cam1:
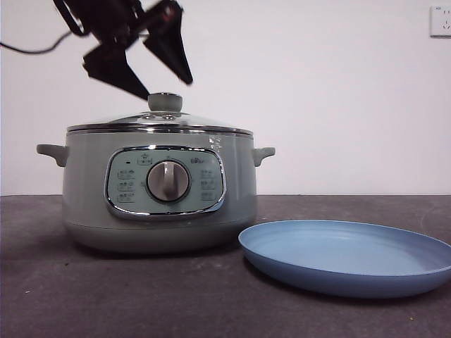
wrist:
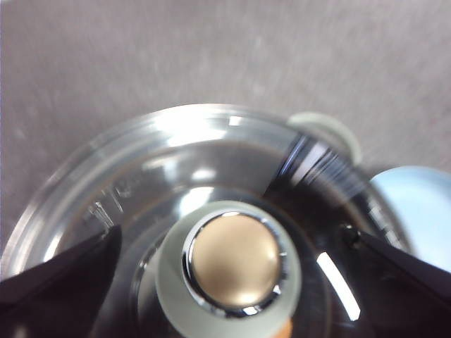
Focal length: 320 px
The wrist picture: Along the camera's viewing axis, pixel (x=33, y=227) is eighteen centimetres out.
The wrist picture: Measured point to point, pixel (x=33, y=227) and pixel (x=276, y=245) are fourteen centimetres apart.
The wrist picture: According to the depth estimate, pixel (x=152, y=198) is twenty-four centimetres from the camera.
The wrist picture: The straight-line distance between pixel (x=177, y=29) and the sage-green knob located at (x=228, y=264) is forty-three centimetres.
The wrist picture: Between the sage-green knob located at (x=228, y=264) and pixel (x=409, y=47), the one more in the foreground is the sage-green knob located at (x=228, y=264).
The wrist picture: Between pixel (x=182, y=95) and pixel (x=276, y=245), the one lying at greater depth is pixel (x=182, y=95).
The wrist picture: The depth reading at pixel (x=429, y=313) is eight centimetres.
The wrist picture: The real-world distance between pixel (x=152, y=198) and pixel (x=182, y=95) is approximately twenty-one centimetres.
